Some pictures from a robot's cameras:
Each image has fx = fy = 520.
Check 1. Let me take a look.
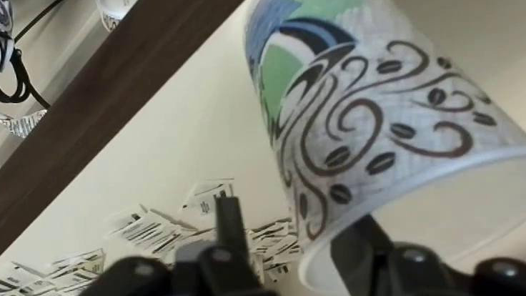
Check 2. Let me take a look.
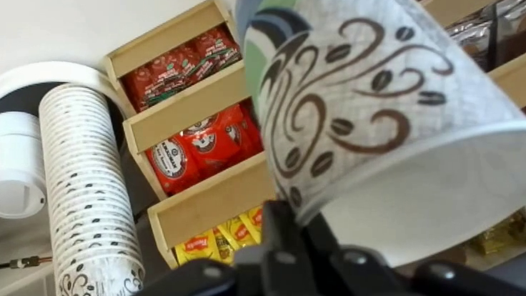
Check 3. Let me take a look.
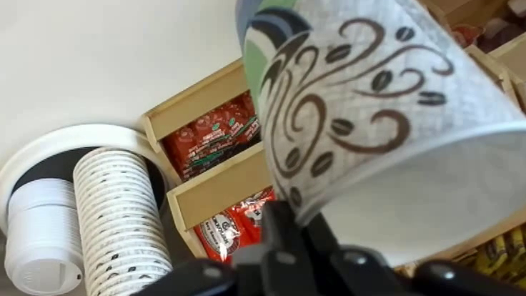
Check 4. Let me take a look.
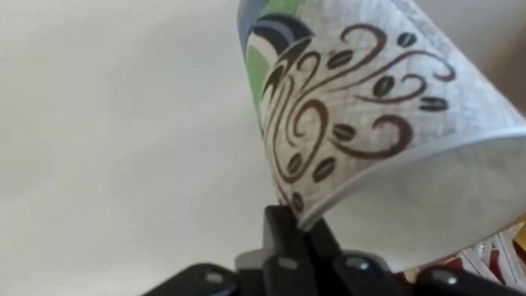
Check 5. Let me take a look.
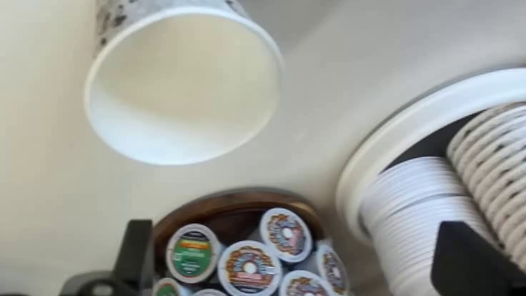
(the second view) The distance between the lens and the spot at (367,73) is 147 millimetres.
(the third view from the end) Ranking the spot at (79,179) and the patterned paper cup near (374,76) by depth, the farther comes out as the spot at (79,179).
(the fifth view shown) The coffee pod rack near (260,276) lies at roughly 412 millimetres from the camera.
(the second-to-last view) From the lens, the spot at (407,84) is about 142 millimetres away.
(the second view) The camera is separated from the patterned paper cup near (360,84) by 146 millimetres.
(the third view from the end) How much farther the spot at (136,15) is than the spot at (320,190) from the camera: 382 millimetres.
